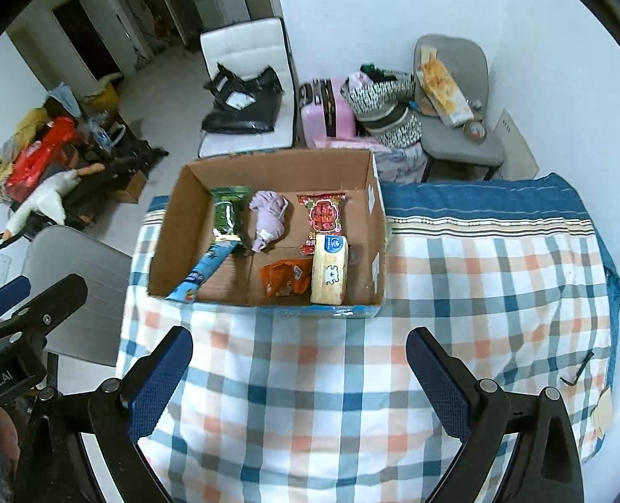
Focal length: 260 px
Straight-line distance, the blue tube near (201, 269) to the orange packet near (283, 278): twelve centimetres.
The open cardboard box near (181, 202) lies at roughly forty-three centimetres from the camera.
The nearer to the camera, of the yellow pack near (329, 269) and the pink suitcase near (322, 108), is the yellow pack.
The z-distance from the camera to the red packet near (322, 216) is forty-four centimetres.
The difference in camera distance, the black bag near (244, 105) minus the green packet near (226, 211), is fifty-nine centimetres.
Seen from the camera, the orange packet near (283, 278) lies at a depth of forty centimetres.
